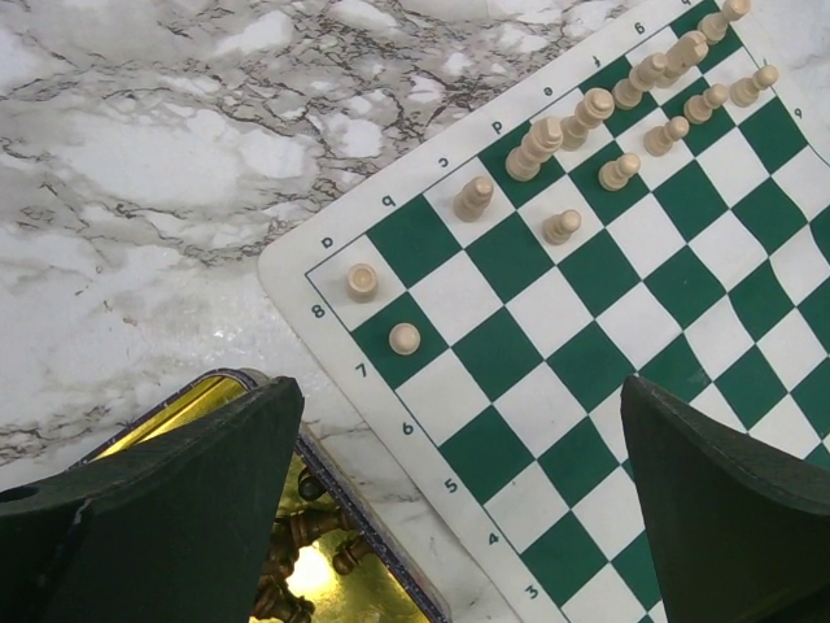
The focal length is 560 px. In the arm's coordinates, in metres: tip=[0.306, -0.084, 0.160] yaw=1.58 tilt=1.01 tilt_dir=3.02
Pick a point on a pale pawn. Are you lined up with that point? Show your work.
Pale pawn: at (746, 90)
Going straight down, the gripper lands at: (413, 388)
Error right in the picture ~ 0.194 m
Error up in the picture ~ 0.175 m
Picture right, in the arm's axes = (cos(yaw), sin(yaw)) = (cos(1.58), sin(1.58)) = (-0.009, 1.000)
Picture up, in the arm's axes = (-sin(yaw), cos(yaw)) = (-1.000, -0.009)
Move = error right * picture right + error up * picture up = 0.194 * (-0.009, 1.000) + 0.175 * (-1.000, -0.009) = (-0.177, 0.192) m
Target = tip + move = (0.306, -0.084) + (-0.177, 0.192) = (0.129, 0.108) m
Length of the move = sqrt((-0.177)**2 + 0.192**2) = 0.261 m
Lined up (within 0.02 m)? 0.261 >= 0.02, so no
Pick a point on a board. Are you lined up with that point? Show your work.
Board: at (734, 286)
Going straight down, the gripper lands at: (413, 388)
Error right in the picture ~ 0.189 m
Error up in the picture ~ 0.059 m
Picture right, in the arm's axes = (cos(yaw), sin(yaw)) = (cos(1.58), sin(1.58)) = (-0.009, 1.000)
Picture up, in the arm's axes = (-sin(yaw), cos(yaw)) = (-1.000, -0.009)
Move = error right * picture right + error up * picture up = 0.189 * (-0.009, 1.000) + 0.059 * (-1.000, -0.009) = (-0.061, 0.188) m
Target = tip + move = (0.306, -0.084) + (-0.061, 0.188) = (0.245, 0.104) m
Length of the move = sqrt((-0.061)**2 + 0.188**2) = 0.198 m
Lined up (within 0.02 m)? 0.198 >= 0.02, so no
